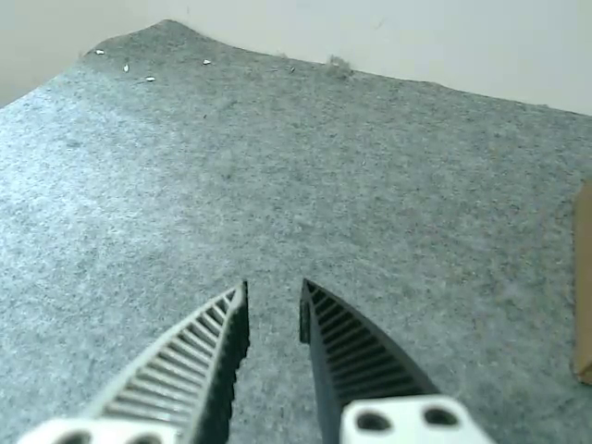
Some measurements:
Is pixel 23,16 nearer the camera than pixel 261,228, or is it the reverse?
pixel 261,228
How far does pixel 359,182 lie from the point of view of this shot? A rough figure will do.
36 cm
Give me the depth of pixel 158,70. A rough figure will do.
52 cm
Find the depth of pixel 542,140. A rough figure will do.
40 cm
Quick check: how far is pixel 555,35 from pixel 261,228? A rough figure will do.
33 cm
Can you measure pixel 23,16 to pixel 359,182? A rough figure will do.
74 cm
What distance separates pixel 555,35 from the camera? A rough figure will do.
39 cm
